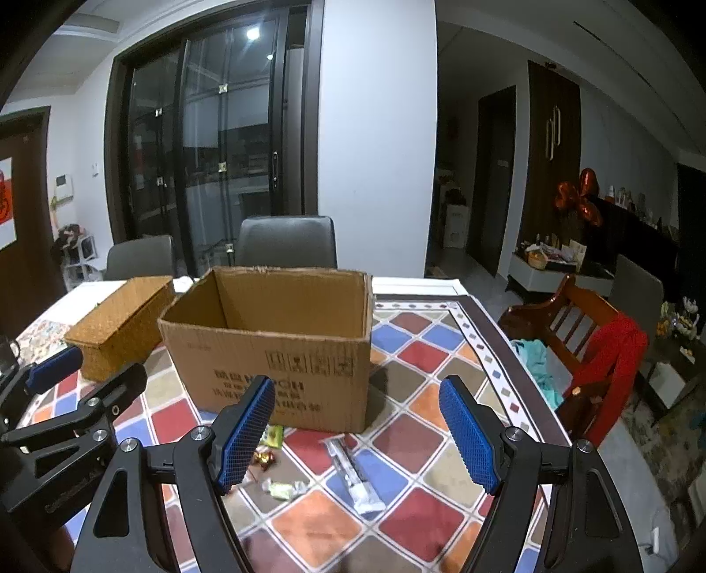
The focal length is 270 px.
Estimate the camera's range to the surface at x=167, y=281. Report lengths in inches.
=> 18.7 inches
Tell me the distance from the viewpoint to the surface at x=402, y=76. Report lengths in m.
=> 1.002 meters
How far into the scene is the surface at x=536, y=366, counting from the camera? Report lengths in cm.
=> 60.3 centimeters
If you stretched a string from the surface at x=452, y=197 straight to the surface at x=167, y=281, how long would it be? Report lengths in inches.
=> 140.4 inches
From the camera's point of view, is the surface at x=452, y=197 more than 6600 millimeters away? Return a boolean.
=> false
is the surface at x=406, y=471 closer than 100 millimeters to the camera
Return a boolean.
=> false
